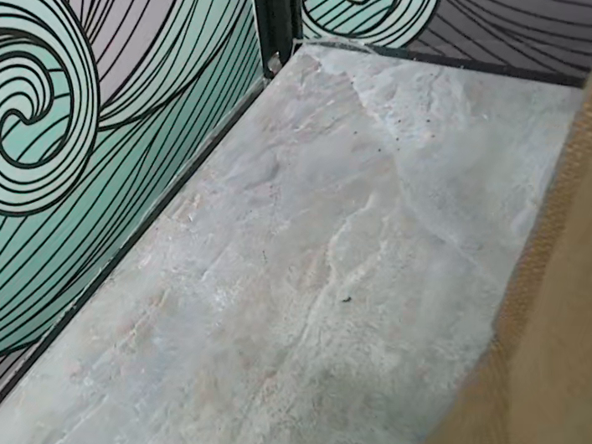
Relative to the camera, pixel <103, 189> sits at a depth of 39cm.
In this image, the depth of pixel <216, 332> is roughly 31cm.
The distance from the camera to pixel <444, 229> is 35cm.
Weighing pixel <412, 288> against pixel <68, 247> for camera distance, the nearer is pixel <412, 288>.
